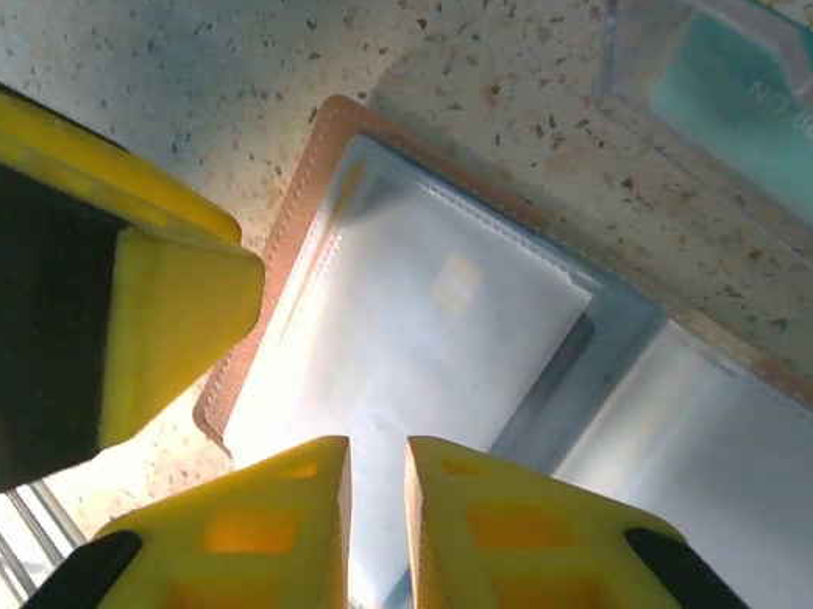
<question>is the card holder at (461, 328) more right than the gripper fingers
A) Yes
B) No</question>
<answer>A)</answer>
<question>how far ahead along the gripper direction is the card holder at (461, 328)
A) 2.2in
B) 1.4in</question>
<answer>B)</answer>
